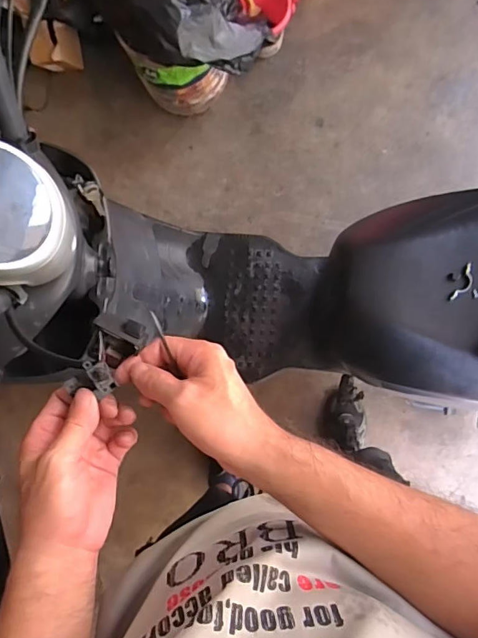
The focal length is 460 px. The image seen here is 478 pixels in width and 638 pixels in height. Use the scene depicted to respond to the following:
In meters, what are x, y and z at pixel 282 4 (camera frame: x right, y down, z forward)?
(0.124, -0.876, 1.435)

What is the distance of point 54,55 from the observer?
149.3 centimetres

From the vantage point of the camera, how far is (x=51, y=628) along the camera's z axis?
0.967 ft

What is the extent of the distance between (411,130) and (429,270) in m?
1.09

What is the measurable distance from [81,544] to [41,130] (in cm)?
160.0

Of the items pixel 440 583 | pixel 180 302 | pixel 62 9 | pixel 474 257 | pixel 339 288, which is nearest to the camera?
pixel 440 583

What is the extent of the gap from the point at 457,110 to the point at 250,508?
5.029 ft

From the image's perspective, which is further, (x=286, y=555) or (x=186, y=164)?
(x=186, y=164)

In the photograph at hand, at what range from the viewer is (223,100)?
157.3cm

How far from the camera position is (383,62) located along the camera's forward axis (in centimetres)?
156.1

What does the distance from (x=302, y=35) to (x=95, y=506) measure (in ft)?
5.37

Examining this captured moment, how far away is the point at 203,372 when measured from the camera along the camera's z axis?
330mm

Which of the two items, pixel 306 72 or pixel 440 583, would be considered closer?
pixel 440 583

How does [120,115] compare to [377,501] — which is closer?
[377,501]

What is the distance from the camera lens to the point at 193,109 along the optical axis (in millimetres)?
1504

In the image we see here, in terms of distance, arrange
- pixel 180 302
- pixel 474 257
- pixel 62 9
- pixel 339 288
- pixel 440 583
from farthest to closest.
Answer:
1. pixel 62 9
2. pixel 180 302
3. pixel 339 288
4. pixel 474 257
5. pixel 440 583

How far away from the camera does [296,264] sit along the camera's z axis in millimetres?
1164

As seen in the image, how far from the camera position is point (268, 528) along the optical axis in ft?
1.15

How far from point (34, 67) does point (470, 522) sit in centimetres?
177.3

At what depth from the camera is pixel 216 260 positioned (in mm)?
1178

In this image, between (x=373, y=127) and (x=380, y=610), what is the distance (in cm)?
150.6

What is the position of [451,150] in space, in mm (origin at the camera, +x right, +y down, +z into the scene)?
(658, -508, 1511)

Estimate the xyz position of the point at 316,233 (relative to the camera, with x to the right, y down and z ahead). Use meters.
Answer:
(0.241, -0.257, 1.487)
